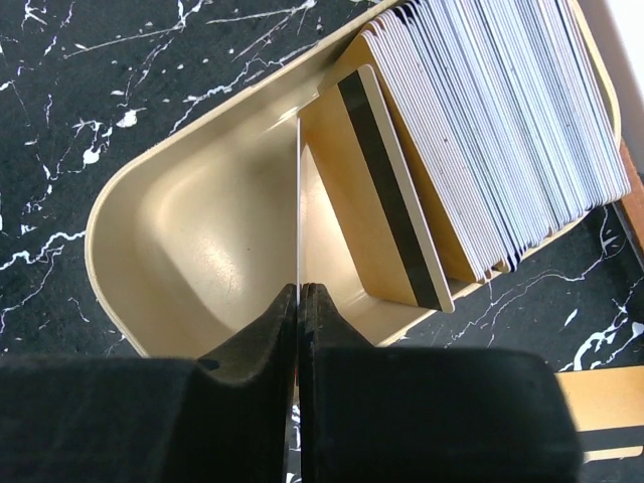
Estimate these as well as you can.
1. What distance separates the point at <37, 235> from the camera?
16.7 cm
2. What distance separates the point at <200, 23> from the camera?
15.9 cm
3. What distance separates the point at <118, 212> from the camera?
14.0 cm
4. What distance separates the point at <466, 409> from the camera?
3.1 cm
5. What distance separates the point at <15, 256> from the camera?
16.8 cm
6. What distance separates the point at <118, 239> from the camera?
14.3 cm
